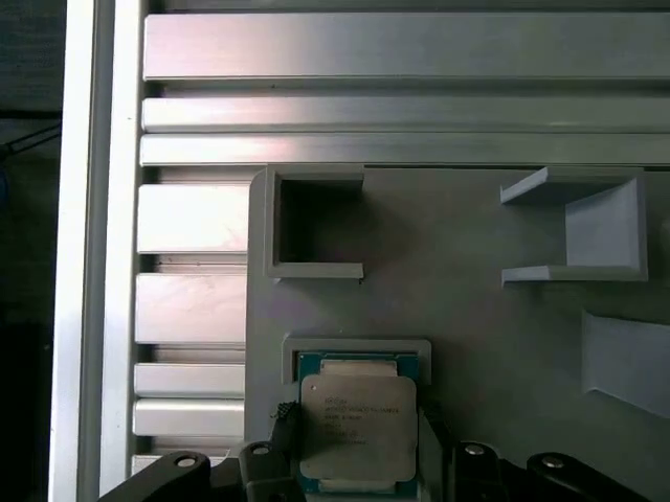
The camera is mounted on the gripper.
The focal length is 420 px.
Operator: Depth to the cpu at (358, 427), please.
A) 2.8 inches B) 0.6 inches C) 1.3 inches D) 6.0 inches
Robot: D)
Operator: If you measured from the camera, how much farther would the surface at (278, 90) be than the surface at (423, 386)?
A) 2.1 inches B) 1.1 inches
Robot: B)
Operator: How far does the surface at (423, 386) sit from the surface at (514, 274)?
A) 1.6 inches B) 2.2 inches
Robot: B)
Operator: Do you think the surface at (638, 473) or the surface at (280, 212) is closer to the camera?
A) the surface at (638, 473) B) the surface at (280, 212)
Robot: B)
